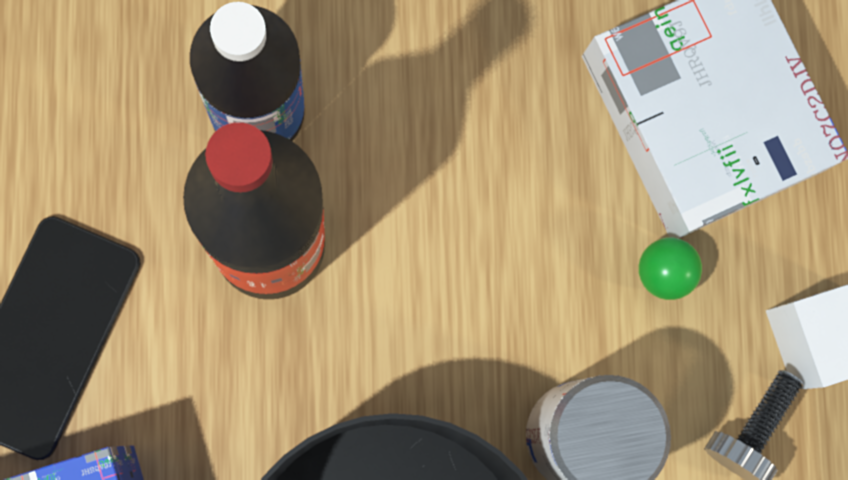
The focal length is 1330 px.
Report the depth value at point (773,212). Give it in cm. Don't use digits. ninety-four centimetres
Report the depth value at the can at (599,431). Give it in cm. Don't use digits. eighty centimetres
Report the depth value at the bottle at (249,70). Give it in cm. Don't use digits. seventy-six centimetres
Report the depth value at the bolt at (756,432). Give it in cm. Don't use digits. eighty-nine centimetres
